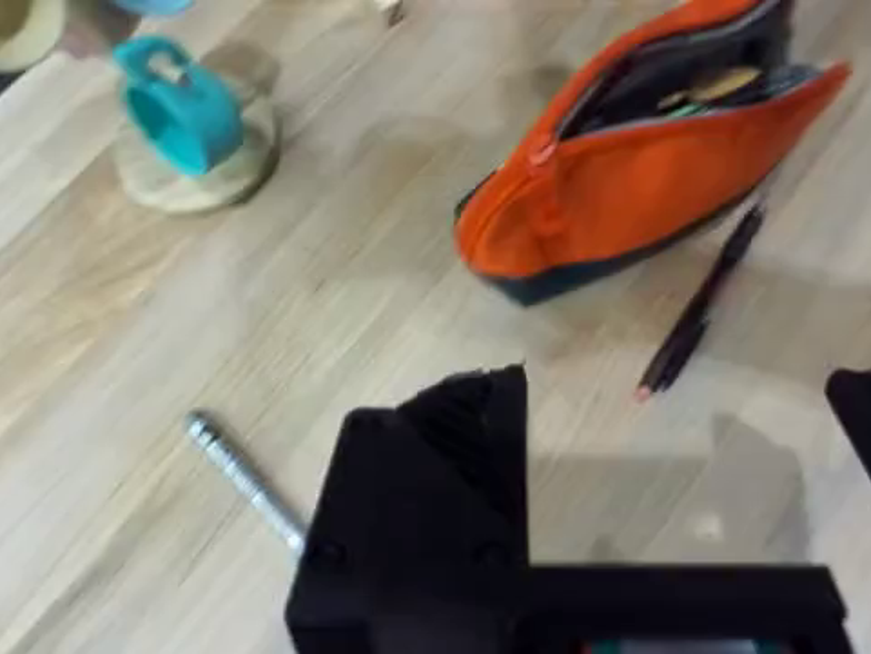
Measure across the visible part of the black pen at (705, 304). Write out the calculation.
Real span ≈ 13.7 cm
Endpoints: (644, 401), (765, 209)
Span in the image = sqrt((765 - 644)^2 + (401 - 209)^2) = 227 px
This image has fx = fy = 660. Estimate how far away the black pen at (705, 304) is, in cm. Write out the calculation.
Depth = focal length * real span / span in the image = 660 * 13.7 / 227 = 39.8 cm
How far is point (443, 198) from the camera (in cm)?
40.7
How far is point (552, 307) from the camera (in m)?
0.39
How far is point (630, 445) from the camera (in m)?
0.36
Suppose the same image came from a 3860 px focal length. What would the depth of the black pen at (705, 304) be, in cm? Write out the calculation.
Depth = focal length * real span / span in the image = 3860 * 13.7 / 227 = 233.0 cm
